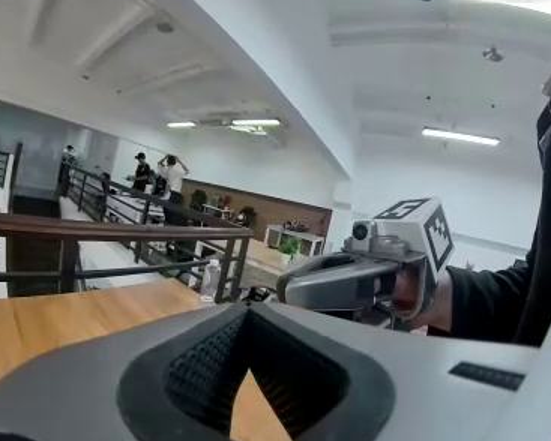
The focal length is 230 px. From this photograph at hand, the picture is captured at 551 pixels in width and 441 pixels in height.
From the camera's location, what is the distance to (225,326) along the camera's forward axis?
94 millimetres

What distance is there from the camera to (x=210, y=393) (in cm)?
8.1

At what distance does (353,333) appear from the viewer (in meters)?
0.084

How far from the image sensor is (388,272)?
8.24 inches

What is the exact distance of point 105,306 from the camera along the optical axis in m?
0.545

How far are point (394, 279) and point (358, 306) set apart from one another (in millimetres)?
48

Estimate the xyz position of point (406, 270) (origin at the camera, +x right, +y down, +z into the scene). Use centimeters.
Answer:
(13.0, 5.2, 21.4)

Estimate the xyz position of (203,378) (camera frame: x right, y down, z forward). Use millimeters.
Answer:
(-27, 63, 78)

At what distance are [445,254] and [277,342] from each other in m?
0.230

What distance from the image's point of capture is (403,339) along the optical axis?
7.4 centimetres

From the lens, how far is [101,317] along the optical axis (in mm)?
499

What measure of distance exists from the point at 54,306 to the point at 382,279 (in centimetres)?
73.9

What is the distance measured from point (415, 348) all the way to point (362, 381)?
24 mm

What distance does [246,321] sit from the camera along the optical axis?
0.103 metres

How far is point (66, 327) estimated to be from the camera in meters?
0.400

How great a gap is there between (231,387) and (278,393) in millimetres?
22

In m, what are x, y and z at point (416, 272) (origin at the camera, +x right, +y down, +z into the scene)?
(0.141, 0.054, 0.212)
